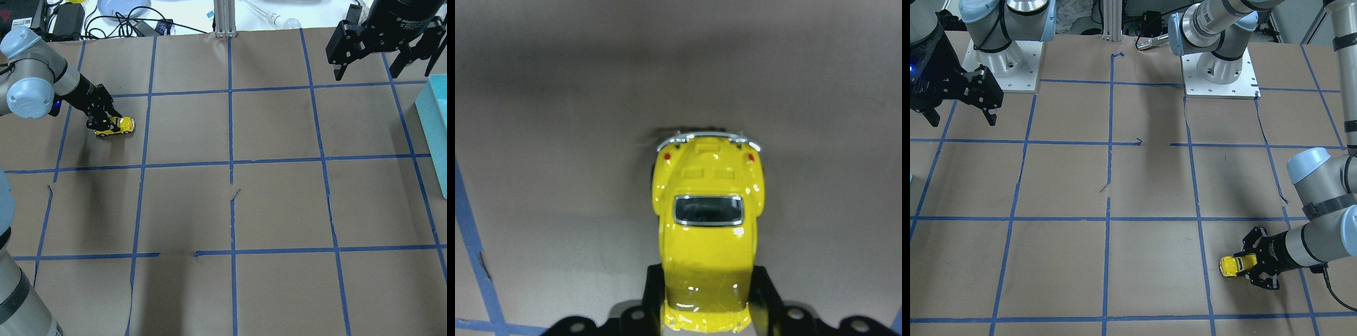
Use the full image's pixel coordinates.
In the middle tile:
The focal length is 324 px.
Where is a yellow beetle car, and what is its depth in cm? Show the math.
Location: (706, 241)
Opposite edges: (658, 231), (757, 231)
Size in pixels = 757 - 658 = 99 px
Actual size ≈ 4.0 cm
Distance = focal length × actual size / size in pixels = 324 × 4.0 / 99 = 13.1 cm
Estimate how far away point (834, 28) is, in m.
0.12
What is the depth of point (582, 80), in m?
0.13
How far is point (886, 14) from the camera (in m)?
0.11
